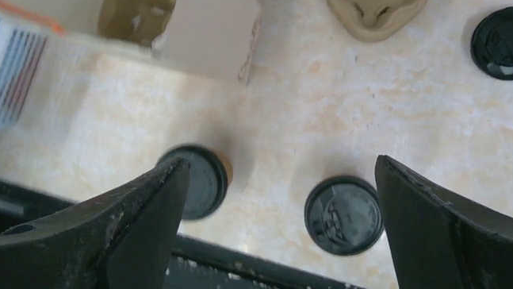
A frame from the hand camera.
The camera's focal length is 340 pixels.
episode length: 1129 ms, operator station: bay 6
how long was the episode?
1129 ms
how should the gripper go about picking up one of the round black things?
center the open fingers over it, come straight down and close gently on opposite sides of the rim.
The loose black lid seen at <511, 42> sits on which side of the fingers, left or right?
right
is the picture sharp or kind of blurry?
it's fairly blurry, with soft edges and little fine detail.
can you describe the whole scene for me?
it's a view down onto a pale, mottled tabletop with a few round black lid-like objects spread across it. there's an open box with a pale flap at the top left, a beige shaped object at the top edge and something striped on the left. two dark gripper fingers reach in from the lower corners.
